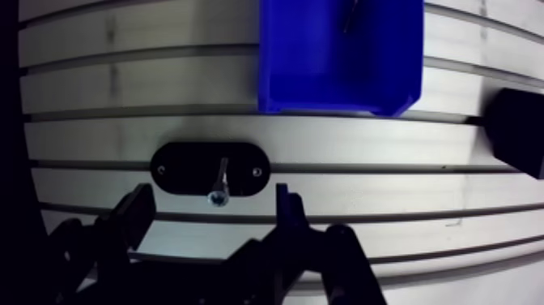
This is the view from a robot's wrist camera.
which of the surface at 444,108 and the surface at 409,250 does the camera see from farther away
surface at 409,250

